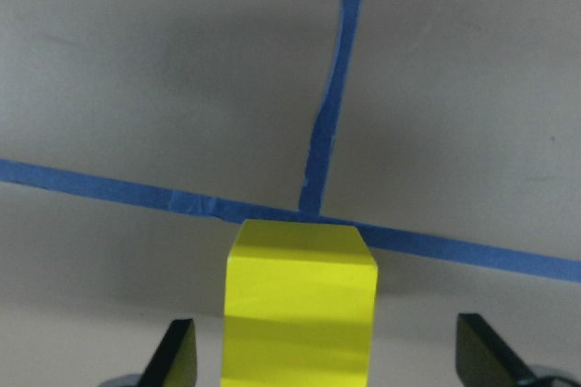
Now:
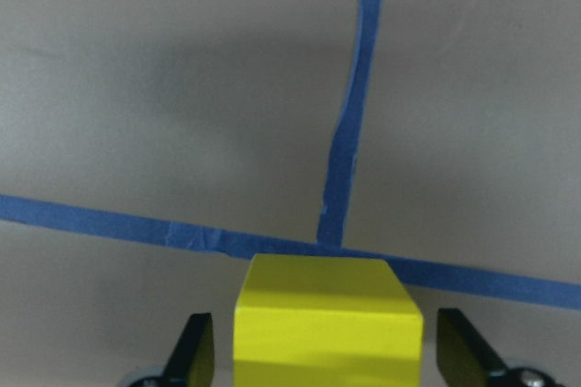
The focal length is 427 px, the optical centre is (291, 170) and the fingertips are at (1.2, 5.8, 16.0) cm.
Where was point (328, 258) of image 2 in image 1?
[307, 224]
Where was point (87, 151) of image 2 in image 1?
[101, 127]
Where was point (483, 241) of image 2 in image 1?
[440, 211]
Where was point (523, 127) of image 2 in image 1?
[478, 116]
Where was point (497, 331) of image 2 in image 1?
[448, 288]
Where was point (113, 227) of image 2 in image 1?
[123, 193]
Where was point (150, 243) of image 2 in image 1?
[154, 208]
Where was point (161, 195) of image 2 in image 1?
[165, 166]
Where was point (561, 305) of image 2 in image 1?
[503, 268]
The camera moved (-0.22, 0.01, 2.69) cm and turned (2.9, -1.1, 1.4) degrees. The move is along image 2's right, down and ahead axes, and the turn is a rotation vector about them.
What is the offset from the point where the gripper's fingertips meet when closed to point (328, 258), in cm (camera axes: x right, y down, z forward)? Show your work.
In image 1: (307, 224)
Lens distortion: small
With the camera's turn undone = (307, 224) rotated by (-2.9, 1.1, -1.4) degrees = (317, 246)
Parallax in y = 246 − 258 = -12 px
Pixels from centre = 246 − 170 = 76 px
Depth = (focal length × move down − pixels from centre × move ahead) ÷ parallax = (427 × 0.01 − 76 × 2.69) ÷ (-12) = (4.27 − 204.44) ÷ (-12) = -200.17 ÷ (-12) = 16.7 cm
Right of the camera = (x − centre x) × depth ÷ focal length = (328 − 291) × 16.7 ÷ 427 = 1.4 cm
Down from the camera = (y − centre y) × depth ÷ focal length = (258 − 170) × 16.7 ÷ 427 = 3.4 cm
From the fingertips = (right, down, depth) − fingertips = (1.4, 3.4, 16.7) − (1.2, 5.8, 16.0) = (0.2, -2.4, 0.7) cm
Between the fingers? no
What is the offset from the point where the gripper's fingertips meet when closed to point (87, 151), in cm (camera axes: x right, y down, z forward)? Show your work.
In image 1: (101, 127)
Lens distortion: small
With the camera's turn undone = (101, 127) rotated by (-2.9, 1.1, -1.4) degrees = (111, 153)
Parallax in x = 111 − 87 = 24 px
Pixels from centre = 111 − 291 = -180 px
Depth = (focal length × move right − pixels from centre × move ahead) ÷ parallax = (427 × (-0.22) − (-180) × 2.69) ÷ 24 = (-93.94 − (-484.2)) ÷ 24 = 390.26 ÷ 24 = 16.3 cm
Right of the camera = (x − centre x) × depth ÷ focal length = (87 − 291) × 16.3 ÷ 427 = -7.8 cm
Down from the camera = (y − centre y) × depth ÷ focal length = (151 − 170) × 16.3 ÷ 427 = -0.7 cm
From the fingertips = (right, down, depth) − fingertips = (-7.8, -0.7, 16.3) − (1.2, 5.8, 16.0) = (-9.0, -6.5, 0.3) cm
Between the fingers? no
